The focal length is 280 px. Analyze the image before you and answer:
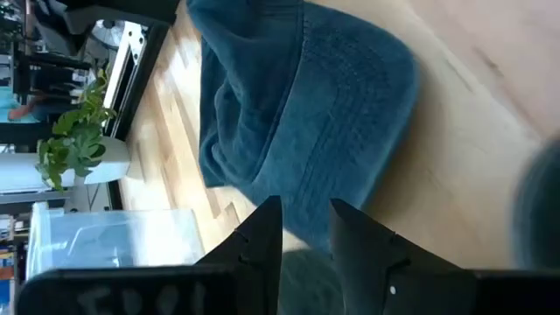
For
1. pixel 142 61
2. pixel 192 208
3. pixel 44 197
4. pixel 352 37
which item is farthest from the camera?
pixel 44 197

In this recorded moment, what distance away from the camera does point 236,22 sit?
0.196 meters

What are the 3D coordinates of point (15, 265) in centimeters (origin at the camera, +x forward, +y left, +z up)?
(241.0, 229.1, -90.2)

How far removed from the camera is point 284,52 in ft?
0.603

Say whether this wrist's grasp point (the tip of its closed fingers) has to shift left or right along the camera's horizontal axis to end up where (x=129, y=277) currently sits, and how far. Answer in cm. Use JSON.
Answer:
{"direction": "left", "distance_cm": 2.9}

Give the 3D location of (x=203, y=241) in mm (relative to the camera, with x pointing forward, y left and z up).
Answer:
(336, 94, -97)

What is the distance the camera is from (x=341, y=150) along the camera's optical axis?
0.497 ft

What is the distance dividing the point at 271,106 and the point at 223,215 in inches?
6.28

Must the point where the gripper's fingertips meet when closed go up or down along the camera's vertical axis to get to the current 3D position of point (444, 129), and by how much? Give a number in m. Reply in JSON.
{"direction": "up", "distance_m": 0.035}

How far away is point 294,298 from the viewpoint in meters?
0.177

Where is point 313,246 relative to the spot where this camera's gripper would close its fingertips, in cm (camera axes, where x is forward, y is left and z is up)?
(7.0, -1.0, -3.6)

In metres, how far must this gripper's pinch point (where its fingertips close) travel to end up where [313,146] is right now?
0.060

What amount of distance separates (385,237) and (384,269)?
0.013 metres

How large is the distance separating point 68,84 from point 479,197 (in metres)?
4.939

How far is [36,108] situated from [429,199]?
16.297ft

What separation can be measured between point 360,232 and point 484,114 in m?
0.103

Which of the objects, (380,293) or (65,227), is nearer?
(380,293)

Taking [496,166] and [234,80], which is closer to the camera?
[496,166]

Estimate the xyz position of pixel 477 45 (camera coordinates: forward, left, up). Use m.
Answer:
(0.135, -0.094, 0.055)

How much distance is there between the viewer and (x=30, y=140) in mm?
3945

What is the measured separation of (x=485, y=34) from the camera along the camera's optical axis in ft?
0.435

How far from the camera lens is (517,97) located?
124 mm

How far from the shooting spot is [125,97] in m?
0.495

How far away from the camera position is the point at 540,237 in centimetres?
11.4

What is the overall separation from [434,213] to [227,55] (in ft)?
0.517

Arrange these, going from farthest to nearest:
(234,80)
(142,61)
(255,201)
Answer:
(142,61)
(255,201)
(234,80)
